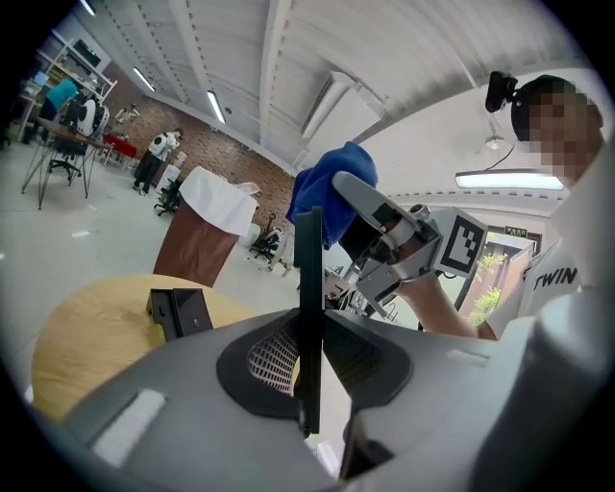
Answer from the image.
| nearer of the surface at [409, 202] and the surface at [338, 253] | the surface at [409, 202] |
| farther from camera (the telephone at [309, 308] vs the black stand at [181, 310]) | the black stand |
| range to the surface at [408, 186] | 2.44 m |
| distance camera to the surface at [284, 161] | 4.31 m |
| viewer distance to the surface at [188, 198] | 0.60 m |
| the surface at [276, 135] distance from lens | 3.24 m |
